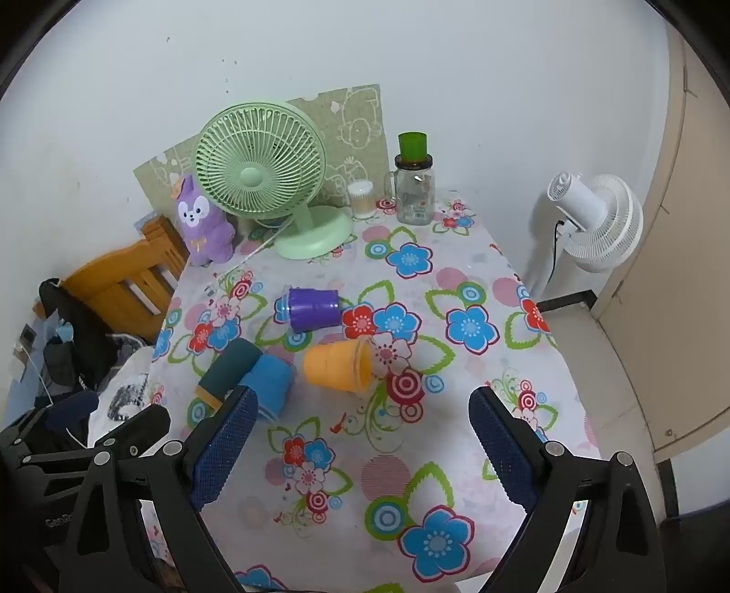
the blue cup seen at x=269, y=381 depth estimate: 331 millimetres.
the purple cup seen at x=315, y=309 width estimate: 73 millimetres.
the purple cup seen at x=315, y=309/the orange cup seen at x=339, y=365 closer to camera: The orange cup.
width across the orange cup seen at x=339, y=365: 60 millimetres.
the white fan seen at x=593, y=219 range from camera: 506 millimetres.
depth to the green desk fan seen at x=264, y=178: 362 millimetres.
the orange cup seen at x=339, y=365 length estimate: 89 millimetres.
